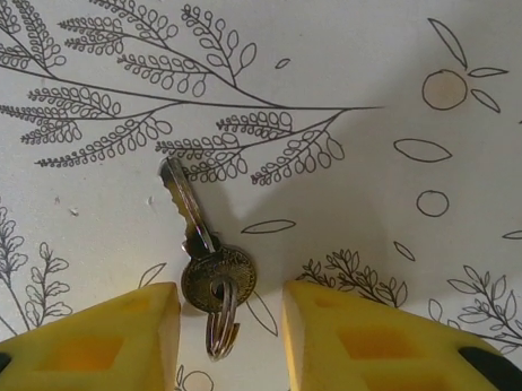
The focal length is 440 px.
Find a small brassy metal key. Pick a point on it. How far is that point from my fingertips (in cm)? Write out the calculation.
Where the fingertips would meet: pixel (231, 303), depth ≈ 9.3 cm
Small brassy metal key: pixel (218, 279), depth ≈ 9.1 cm
Ahead = object depth - fingertip depth = 9.1 - 9.3 = -0.2 cm
Right of the fingertips ≈ -0.3 cm
Down from the fingertips ≈ -0.6 cm
Straight-line distance = √(ahead² + right² + down²) = √((-0.2)² + (-0.3)² + (-0.6)²) = 0.7 cm
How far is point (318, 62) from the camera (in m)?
0.085
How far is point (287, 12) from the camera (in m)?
0.084
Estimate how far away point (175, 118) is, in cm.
8.8
